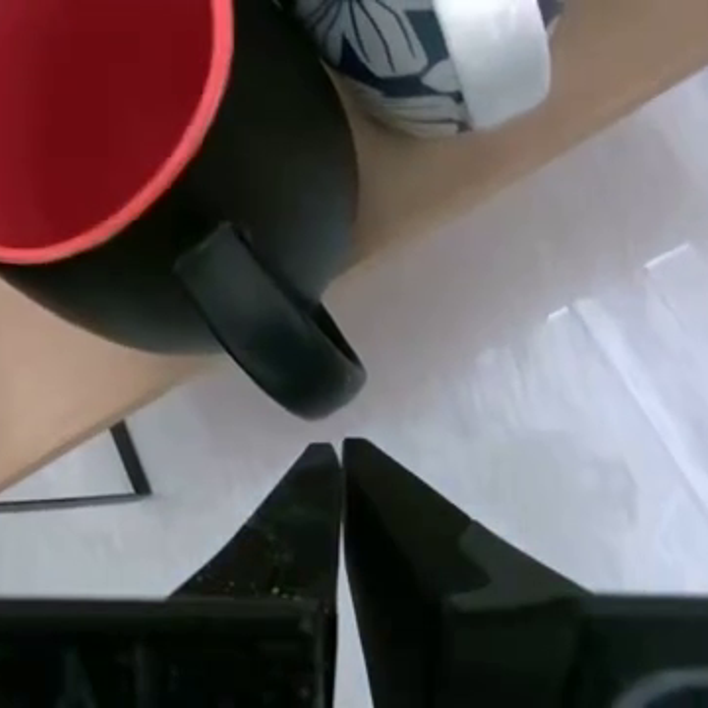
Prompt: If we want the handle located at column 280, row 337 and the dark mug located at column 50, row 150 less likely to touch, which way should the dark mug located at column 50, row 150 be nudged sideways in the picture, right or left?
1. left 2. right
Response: 1

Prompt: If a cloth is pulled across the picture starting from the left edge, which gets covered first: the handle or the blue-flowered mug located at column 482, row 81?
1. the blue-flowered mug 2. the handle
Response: 2

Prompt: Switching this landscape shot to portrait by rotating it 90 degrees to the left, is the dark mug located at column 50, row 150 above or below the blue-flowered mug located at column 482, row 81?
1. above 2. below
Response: 2

